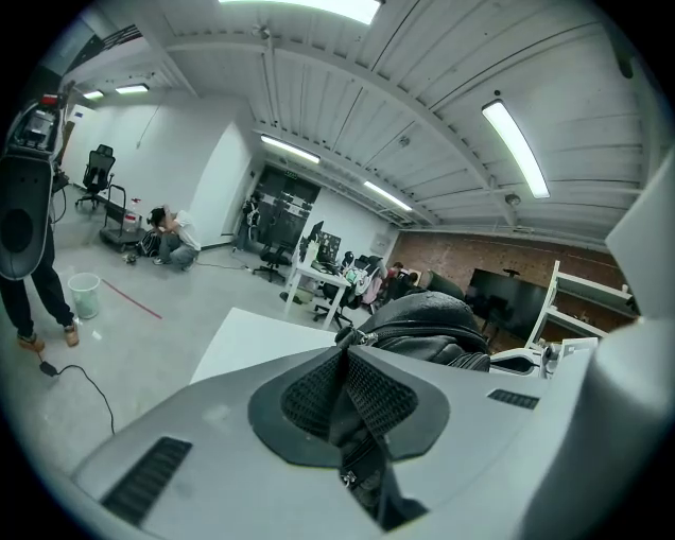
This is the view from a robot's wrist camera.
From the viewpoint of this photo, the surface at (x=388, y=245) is 491 centimeters away.
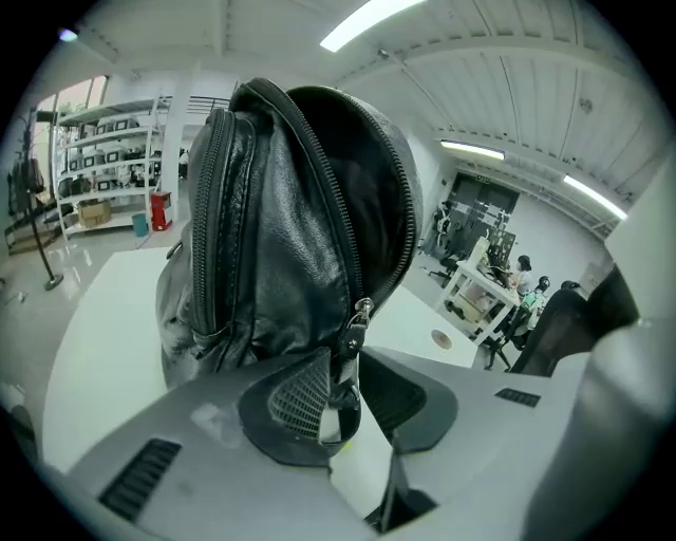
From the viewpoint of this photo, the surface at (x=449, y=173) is 347 centimeters away.
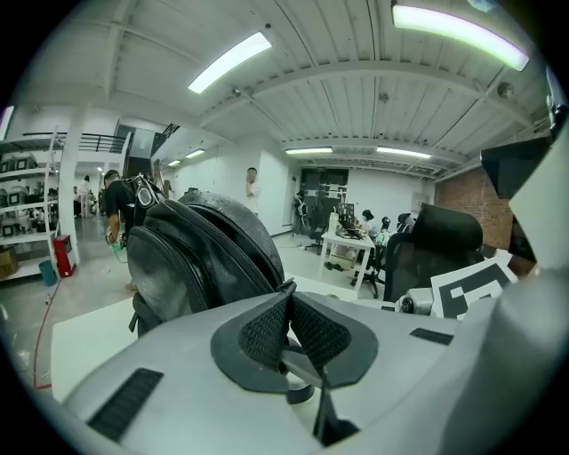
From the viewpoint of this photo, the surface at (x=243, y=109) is 209 centimeters away.
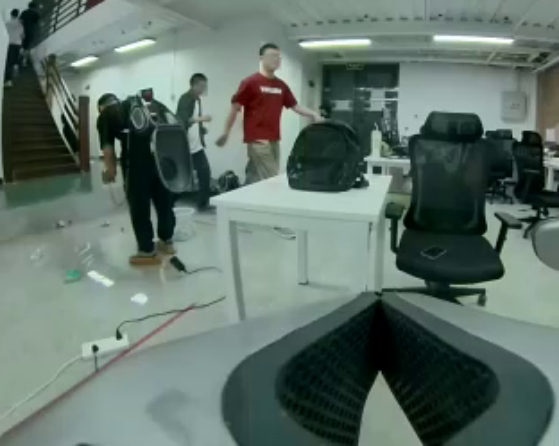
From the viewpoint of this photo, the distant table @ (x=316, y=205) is 91 centimeters away.
